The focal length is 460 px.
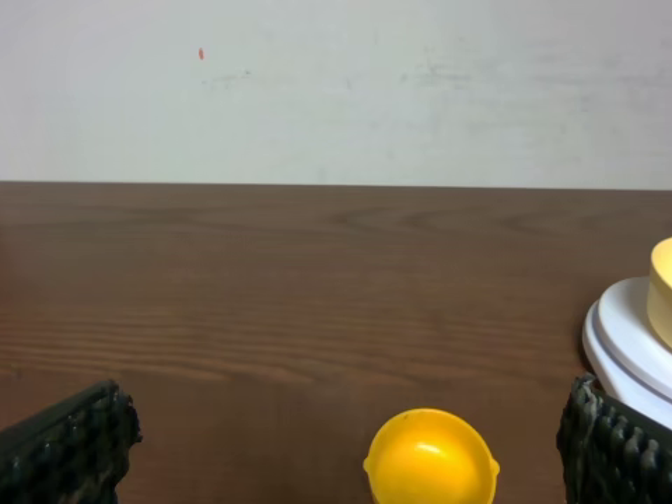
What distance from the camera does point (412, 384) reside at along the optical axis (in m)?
0.312

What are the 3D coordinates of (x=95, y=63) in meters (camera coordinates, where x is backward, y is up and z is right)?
(-0.555, 0.228, -0.290)

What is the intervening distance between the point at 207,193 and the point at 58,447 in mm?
544

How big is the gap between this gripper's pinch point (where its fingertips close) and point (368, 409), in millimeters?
213

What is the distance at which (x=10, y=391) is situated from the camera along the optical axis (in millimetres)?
314

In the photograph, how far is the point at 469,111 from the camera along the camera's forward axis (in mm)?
552

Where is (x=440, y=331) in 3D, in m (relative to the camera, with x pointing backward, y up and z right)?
(-0.359, -0.063, 0.083)

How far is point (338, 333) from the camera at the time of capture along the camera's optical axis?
358 mm

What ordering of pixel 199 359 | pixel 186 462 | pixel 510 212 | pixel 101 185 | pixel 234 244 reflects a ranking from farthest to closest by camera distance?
pixel 101 185
pixel 510 212
pixel 234 244
pixel 199 359
pixel 186 462

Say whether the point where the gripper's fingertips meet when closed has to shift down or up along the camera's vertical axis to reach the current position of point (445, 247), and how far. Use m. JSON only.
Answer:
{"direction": "up", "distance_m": 0.039}

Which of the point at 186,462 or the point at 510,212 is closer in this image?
the point at 186,462

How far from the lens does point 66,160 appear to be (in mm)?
623

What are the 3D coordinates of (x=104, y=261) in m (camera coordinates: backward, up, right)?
(-0.456, -0.009, -0.229)

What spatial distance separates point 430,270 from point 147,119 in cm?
41.0

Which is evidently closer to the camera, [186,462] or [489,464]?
[489,464]

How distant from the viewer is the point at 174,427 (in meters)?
0.286

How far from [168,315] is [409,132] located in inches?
14.20

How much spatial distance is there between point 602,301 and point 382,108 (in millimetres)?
342

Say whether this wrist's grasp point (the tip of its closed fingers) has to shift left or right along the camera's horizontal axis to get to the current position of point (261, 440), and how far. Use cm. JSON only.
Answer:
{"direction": "left", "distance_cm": 4.7}

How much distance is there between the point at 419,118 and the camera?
1.834 feet

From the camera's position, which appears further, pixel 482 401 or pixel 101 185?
pixel 101 185

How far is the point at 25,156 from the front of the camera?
0.624m

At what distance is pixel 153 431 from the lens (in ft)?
0.930

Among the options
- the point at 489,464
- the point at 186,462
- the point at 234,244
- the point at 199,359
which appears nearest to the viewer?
the point at 489,464

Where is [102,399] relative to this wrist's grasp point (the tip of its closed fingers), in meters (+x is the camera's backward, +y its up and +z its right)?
(0.006, 0.005, -0.047)

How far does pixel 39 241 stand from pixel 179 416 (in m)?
0.315

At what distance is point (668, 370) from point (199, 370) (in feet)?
1.008
